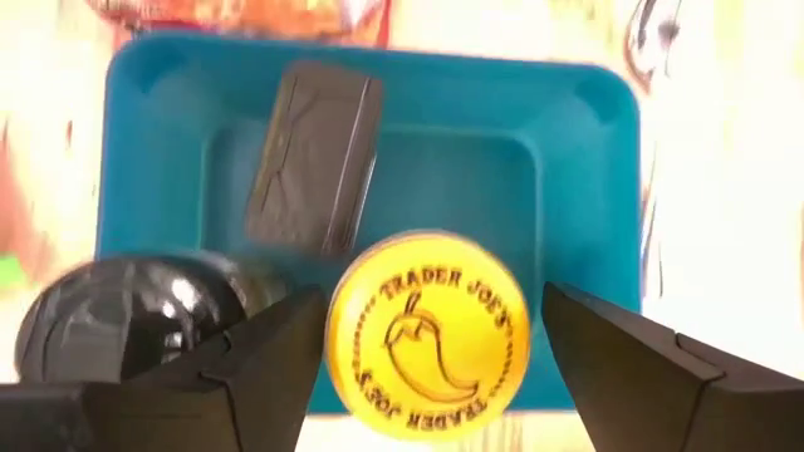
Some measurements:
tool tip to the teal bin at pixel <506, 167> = 12 cm
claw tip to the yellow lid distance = 2 cm
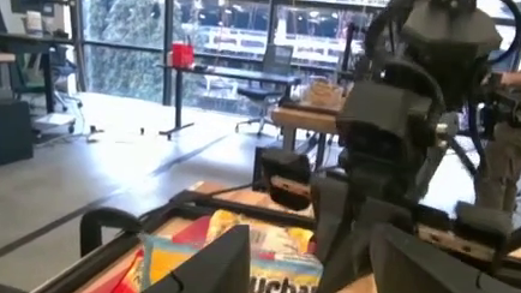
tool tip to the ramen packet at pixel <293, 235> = 40 cm
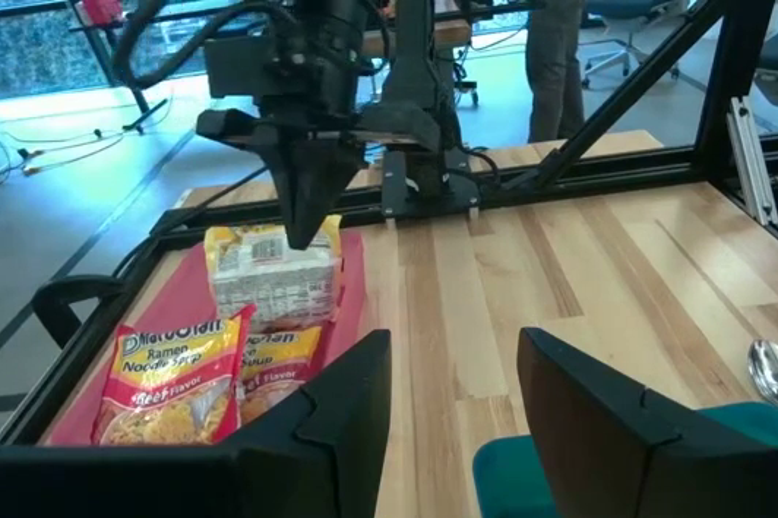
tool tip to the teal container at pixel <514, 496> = 22 cm
